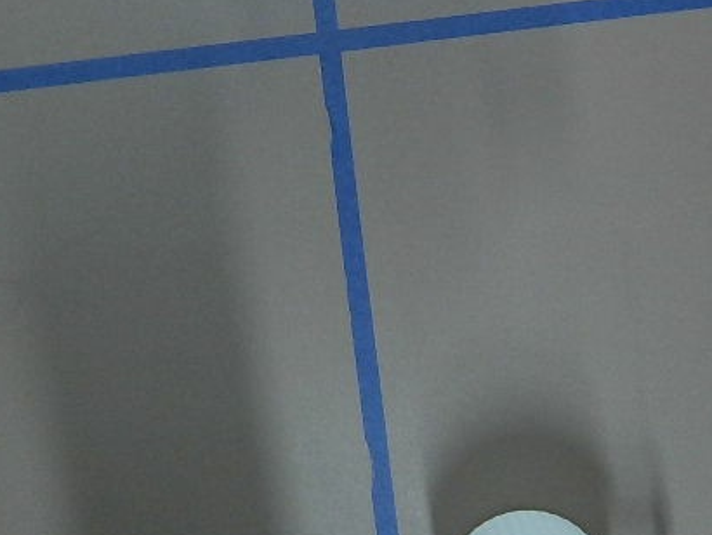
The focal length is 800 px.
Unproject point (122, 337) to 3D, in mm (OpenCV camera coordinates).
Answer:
(-106, 32, 374)

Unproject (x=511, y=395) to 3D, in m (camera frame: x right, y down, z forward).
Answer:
(0.071, 0.059, 0.369)

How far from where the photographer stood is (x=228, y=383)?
374 mm

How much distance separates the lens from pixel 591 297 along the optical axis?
36.5 cm

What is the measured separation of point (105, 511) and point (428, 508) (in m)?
0.148

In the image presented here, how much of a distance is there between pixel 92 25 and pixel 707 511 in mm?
359

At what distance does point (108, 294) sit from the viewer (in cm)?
37.3

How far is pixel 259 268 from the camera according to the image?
370mm

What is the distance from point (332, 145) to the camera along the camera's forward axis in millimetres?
365

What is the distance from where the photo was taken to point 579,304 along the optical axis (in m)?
0.365

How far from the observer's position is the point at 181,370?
0.374 m

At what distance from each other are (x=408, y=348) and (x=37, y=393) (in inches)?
6.72

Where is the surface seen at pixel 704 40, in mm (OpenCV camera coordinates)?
(159, -104, 355)

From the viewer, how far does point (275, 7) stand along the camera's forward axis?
14.25 inches

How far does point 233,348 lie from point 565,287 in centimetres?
15.4

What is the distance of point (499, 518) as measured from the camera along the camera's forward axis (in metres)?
0.369

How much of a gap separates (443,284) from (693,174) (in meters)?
0.125

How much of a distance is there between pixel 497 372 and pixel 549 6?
0.169m
